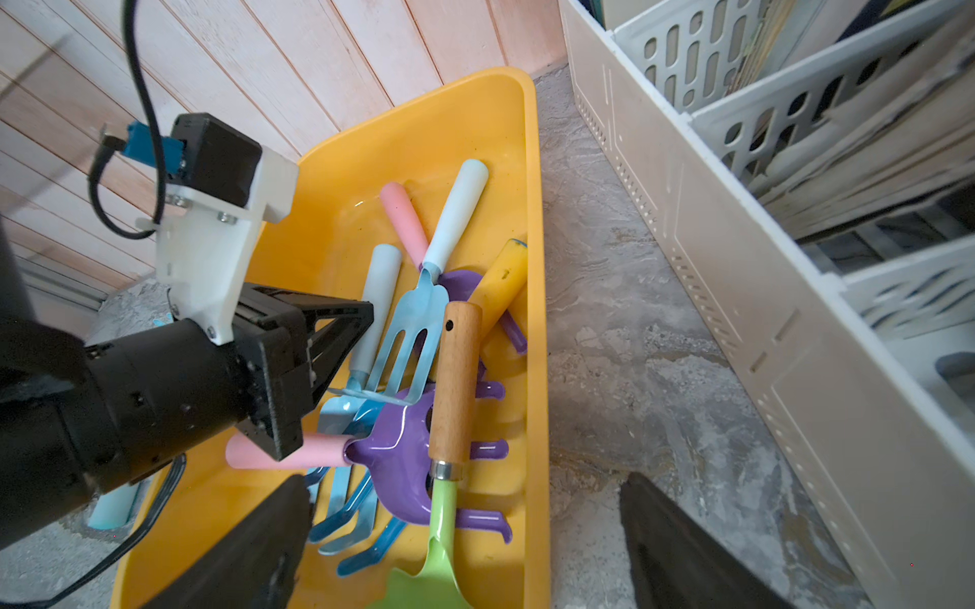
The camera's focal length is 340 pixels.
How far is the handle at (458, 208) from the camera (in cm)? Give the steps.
Physical size ≈ 9.7 cm
Edge pixels: (433, 265), (480, 161)
Size in the image = sqrt((480 - 433)^2 + (265 - 161)^2) = 114 px
Distance from the camera = focal length * physical size / size in the image = 340 * 9.7 / 114 = 28.9 cm
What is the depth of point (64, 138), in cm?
43.9
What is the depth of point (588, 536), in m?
0.168
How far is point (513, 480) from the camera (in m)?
0.192
